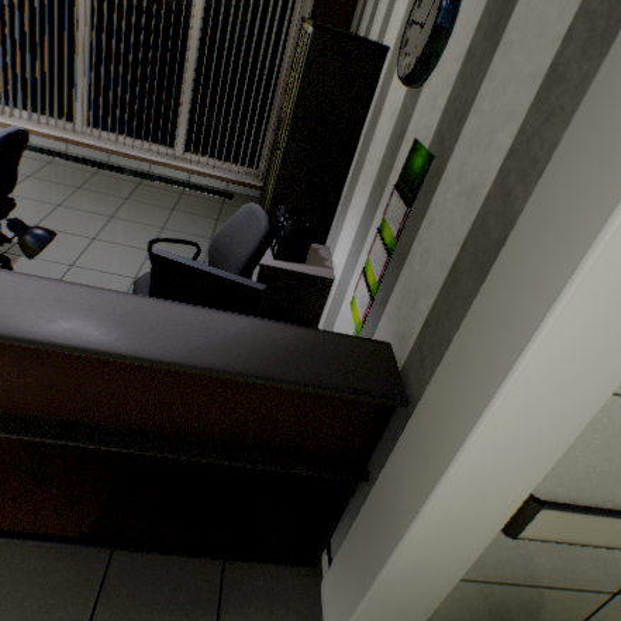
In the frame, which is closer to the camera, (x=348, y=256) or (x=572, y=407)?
(x=572, y=407)

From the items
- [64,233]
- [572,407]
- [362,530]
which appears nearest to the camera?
[572,407]

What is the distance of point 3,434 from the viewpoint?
1.60 m

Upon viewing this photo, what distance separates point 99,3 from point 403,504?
19.2 feet

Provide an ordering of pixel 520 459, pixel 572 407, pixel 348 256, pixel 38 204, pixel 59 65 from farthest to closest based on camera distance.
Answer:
pixel 59 65 → pixel 38 204 → pixel 348 256 → pixel 520 459 → pixel 572 407

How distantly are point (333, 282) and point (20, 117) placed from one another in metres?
4.59

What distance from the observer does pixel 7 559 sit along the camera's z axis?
2.00 meters

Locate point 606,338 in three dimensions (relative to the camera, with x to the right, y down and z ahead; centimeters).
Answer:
(71, 6, 107)

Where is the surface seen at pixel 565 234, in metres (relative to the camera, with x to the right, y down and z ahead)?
(0.59, -0.18, 1.02)

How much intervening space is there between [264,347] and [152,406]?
17.8 inches

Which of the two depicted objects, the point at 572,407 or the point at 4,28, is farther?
the point at 4,28

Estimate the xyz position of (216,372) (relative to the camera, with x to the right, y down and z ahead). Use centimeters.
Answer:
(-31, 19, 149)

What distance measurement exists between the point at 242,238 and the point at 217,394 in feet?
4.13

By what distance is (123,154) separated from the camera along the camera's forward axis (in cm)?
560

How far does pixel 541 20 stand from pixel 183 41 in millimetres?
4916

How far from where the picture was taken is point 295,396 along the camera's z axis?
1.67m

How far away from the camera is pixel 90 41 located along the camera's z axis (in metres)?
5.02

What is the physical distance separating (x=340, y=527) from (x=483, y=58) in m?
2.13

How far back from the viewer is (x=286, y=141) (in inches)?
127

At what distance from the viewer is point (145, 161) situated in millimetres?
5666

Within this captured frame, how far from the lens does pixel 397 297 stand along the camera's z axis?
2.03 metres

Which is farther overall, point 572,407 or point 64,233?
point 64,233

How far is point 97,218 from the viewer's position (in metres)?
4.41
